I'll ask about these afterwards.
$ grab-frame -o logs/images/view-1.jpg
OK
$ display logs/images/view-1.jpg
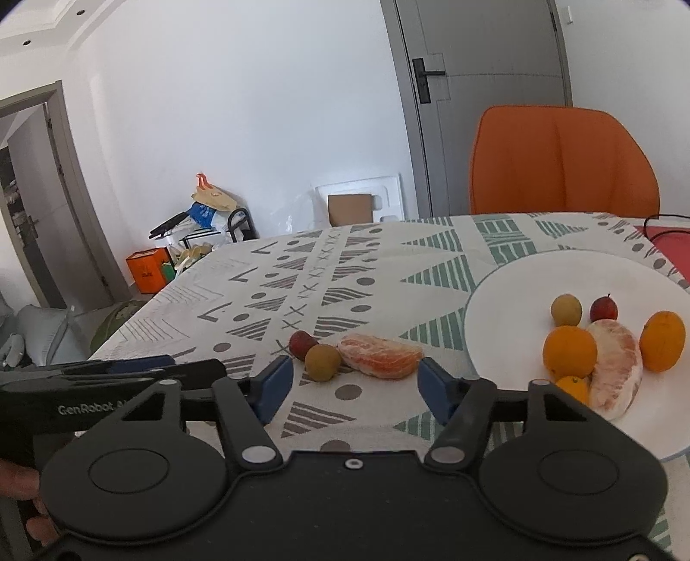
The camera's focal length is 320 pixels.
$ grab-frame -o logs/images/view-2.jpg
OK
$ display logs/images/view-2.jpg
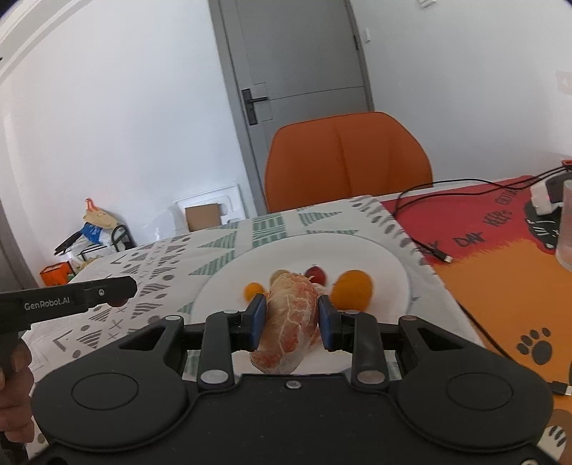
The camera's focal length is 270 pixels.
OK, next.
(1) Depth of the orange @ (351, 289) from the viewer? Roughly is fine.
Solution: 22cm.
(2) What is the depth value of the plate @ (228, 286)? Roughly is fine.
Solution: 28cm.
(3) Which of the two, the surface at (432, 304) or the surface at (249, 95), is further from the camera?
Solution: The surface at (249, 95).
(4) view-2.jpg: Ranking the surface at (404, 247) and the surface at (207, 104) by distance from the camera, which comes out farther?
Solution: The surface at (207, 104).
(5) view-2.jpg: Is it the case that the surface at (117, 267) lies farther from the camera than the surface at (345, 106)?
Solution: Nope.
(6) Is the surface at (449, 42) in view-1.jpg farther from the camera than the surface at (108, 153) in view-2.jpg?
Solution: Nope.
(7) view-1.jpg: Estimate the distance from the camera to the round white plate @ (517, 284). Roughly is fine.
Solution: 23cm.
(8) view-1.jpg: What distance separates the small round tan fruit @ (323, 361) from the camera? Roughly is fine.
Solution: 22cm.
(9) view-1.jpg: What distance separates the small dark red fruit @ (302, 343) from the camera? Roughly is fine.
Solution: 24cm.
